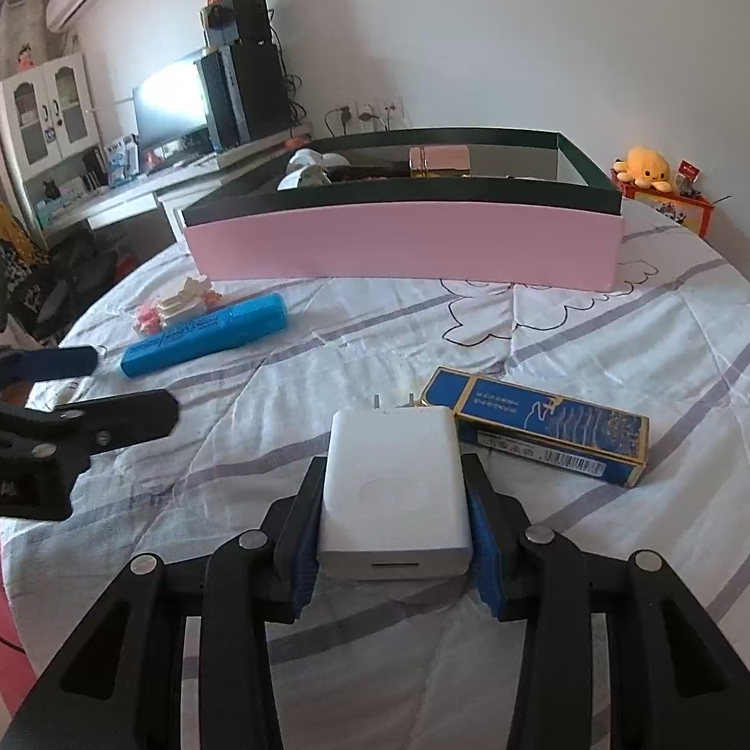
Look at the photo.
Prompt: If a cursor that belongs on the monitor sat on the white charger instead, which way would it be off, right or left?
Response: right

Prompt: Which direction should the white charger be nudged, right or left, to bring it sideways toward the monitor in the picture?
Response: left

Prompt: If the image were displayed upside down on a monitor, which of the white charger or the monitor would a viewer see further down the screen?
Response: the monitor

